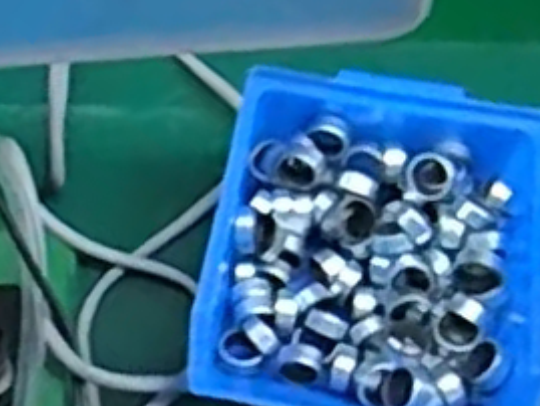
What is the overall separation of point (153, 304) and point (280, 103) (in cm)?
9.8

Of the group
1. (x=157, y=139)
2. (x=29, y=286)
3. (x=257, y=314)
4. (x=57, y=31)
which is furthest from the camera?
(x=157, y=139)

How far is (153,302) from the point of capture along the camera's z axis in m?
0.508

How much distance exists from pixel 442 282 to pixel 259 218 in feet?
0.246

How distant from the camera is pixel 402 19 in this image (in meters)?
0.225

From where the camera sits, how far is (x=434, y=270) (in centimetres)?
47.7

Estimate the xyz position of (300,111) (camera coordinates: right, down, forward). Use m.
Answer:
(0.012, -0.037, 0.502)

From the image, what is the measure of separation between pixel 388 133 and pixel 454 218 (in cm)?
4.9

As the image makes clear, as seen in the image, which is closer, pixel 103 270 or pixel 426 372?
pixel 426 372

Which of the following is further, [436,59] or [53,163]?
[436,59]

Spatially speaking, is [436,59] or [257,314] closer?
[257,314]

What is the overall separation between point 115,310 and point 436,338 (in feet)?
0.426

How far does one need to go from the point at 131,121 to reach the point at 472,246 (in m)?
0.169

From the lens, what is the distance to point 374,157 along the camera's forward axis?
497 millimetres

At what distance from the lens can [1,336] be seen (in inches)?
16.92

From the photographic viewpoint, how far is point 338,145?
498mm

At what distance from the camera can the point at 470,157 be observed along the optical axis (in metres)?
0.503

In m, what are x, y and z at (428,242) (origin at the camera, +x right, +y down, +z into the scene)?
(0.061, 0.015, 0.478)

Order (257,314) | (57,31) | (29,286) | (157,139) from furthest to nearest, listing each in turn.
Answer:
(157,139) > (257,314) > (29,286) > (57,31)

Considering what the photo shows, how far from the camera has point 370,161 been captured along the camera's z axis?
0.497 meters

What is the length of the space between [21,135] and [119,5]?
0.304m

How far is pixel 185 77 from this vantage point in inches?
22.15

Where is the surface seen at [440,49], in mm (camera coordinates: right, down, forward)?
(81, -74, 593)
